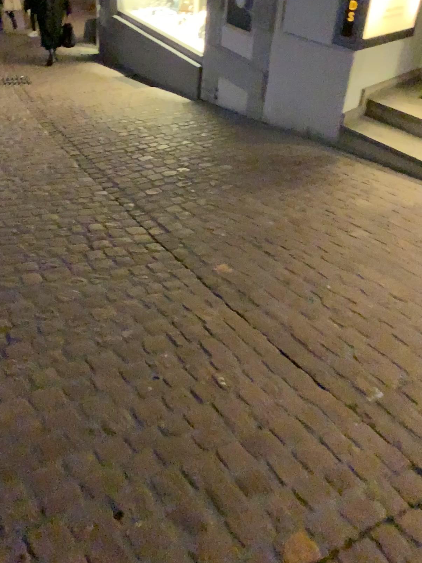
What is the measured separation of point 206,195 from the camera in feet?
11.4

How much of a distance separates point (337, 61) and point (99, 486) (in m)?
3.48

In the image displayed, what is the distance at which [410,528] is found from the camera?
151 centimetres

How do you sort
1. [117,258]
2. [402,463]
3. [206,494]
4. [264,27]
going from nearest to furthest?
[206,494], [402,463], [117,258], [264,27]

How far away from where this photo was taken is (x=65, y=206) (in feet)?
10.7

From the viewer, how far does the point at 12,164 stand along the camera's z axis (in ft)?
12.6

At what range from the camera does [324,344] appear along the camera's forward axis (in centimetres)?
220

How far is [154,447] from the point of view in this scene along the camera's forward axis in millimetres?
1669

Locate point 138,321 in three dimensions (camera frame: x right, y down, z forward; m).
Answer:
(-0.29, 0.16, 2.24)

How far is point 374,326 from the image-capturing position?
7.56 ft

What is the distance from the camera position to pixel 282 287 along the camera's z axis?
2549mm

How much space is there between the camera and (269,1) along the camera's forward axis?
4.40 m

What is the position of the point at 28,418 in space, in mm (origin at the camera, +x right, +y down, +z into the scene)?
(-568, 425, 1728)

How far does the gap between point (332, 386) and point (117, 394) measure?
29.5 inches

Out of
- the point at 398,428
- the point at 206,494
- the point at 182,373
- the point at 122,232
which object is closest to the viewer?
the point at 206,494

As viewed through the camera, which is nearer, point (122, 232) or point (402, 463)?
point (402, 463)

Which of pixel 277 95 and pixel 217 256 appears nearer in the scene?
pixel 217 256

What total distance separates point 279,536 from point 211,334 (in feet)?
2.95

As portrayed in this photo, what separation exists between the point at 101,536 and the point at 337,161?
3.18m

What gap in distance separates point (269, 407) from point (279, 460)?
23cm

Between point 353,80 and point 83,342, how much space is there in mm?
3134

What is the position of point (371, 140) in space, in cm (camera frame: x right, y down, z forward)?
(114, -100, 394)

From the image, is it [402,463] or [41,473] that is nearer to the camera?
[41,473]
